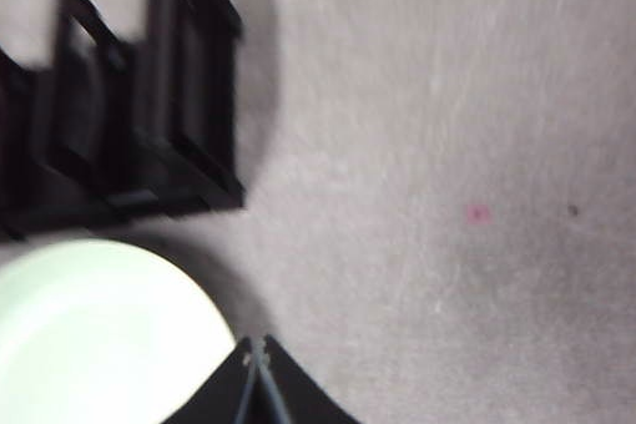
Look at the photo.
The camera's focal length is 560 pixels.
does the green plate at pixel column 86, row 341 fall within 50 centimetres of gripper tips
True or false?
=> True
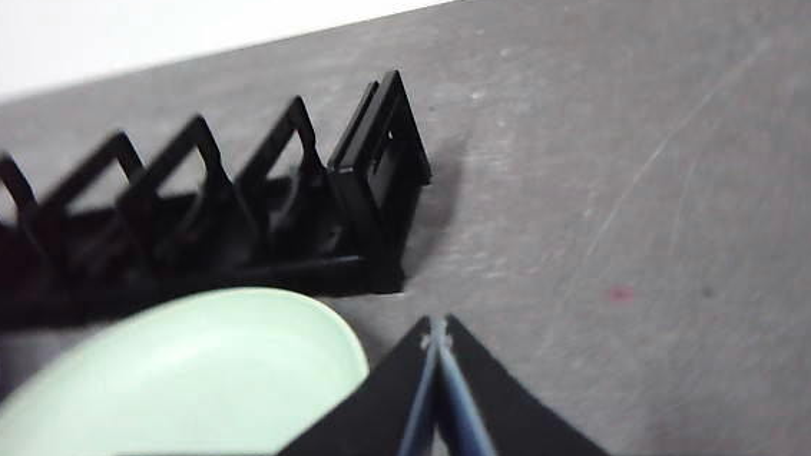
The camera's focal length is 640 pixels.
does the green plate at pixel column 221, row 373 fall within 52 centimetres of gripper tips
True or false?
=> True
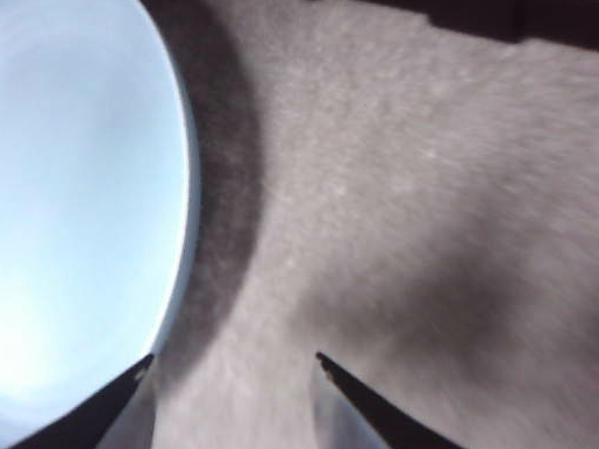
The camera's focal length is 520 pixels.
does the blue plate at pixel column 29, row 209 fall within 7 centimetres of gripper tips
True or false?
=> False
